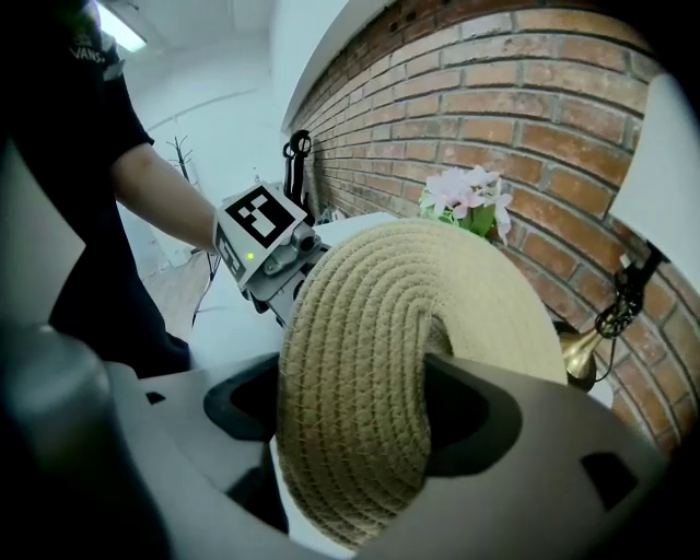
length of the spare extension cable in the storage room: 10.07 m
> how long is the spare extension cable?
The spare extension cable is 10.07 m long.
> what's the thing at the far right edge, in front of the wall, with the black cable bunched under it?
It looks like a lamp with a white shade.
> What distance is the woven lid @ (405,350) from the camera at? A rough figure will do.
around 3 inches
> Distance, the spot at (234,345) to the woven lid @ (405,350)? A rough figure will do.
around 12 inches
> I want to know how far the spot at (234,345) is from the camera. A rough figure will do.
around 9 inches
> How far is the spot at (366,136) away from the spot at (386,377)? A rough figure will do.
around 30 inches
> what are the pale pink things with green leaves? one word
Flowers
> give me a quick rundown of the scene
A gripper is holding a beige coiled, stitched woven item over a white surface. A person in dark clothes stands on the left with a hand at a second device carrying black-and-white markers. A brick wall runs along the right, with pink flowers and a white-shaded lamp in front of it.
